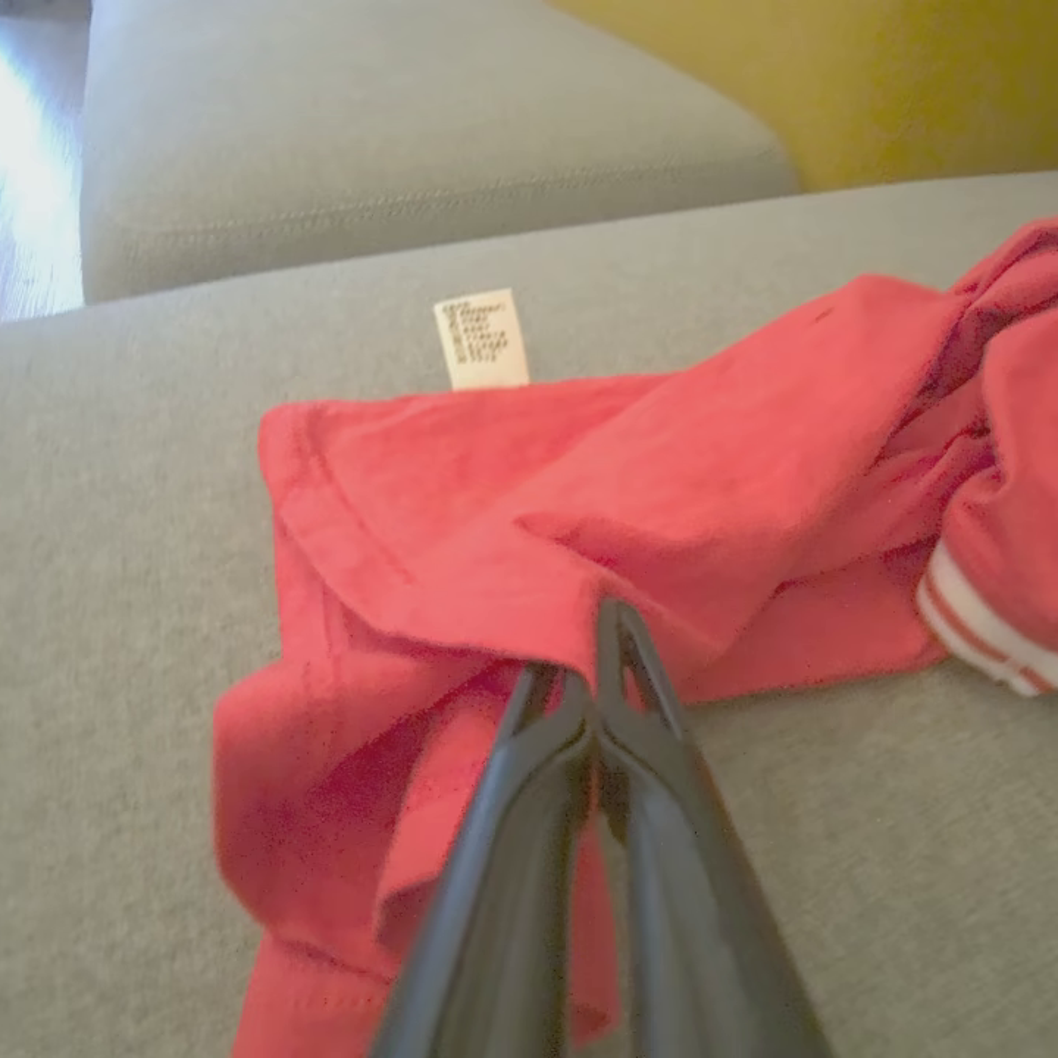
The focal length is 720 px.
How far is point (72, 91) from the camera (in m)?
1.767
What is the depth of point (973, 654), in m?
0.167
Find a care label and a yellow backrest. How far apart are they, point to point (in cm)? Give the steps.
Care label: pixel (484, 340), depth ≈ 22.9 cm
Yellow backrest: pixel (870, 72), depth ≈ 56.9 cm
Difference across the image ≈ 41.9 cm
Depth difference = 56.9 - 22.9 = 34.0 cm
Distance = √(difference across the image² + depth difference²) = √(41.9² + 34.0²) = 54.0 cm
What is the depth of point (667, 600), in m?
0.142
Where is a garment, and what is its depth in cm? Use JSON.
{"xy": [766, 485], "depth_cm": 15.4}
